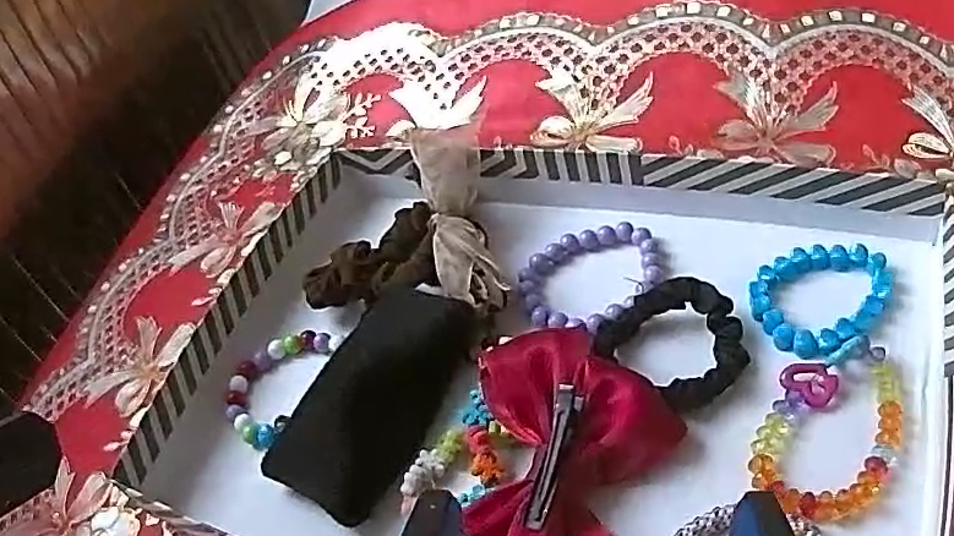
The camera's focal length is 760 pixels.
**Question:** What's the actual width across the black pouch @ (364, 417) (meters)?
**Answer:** 0.051

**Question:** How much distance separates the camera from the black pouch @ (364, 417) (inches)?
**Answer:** 11.3

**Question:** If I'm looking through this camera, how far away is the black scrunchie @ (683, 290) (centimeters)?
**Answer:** 31.4

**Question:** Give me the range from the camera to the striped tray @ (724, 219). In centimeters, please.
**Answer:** 36.1

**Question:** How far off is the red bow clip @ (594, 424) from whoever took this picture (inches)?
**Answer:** 10.9

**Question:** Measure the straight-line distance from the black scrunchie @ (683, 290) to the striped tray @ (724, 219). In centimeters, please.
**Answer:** 6.5

